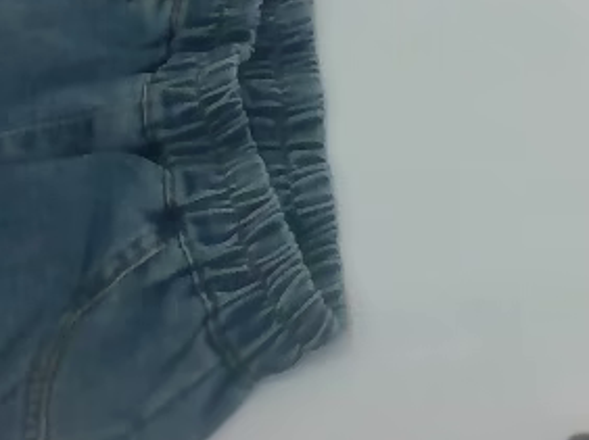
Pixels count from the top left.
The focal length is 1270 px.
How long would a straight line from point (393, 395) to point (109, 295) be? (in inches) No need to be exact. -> ~5 in
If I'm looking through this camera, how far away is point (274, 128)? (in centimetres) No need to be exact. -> ~54 cm
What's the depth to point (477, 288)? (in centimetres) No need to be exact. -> ~49 cm
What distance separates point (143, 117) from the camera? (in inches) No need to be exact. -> ~22 in
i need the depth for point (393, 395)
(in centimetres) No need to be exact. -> ~47 cm
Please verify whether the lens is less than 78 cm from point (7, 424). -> yes
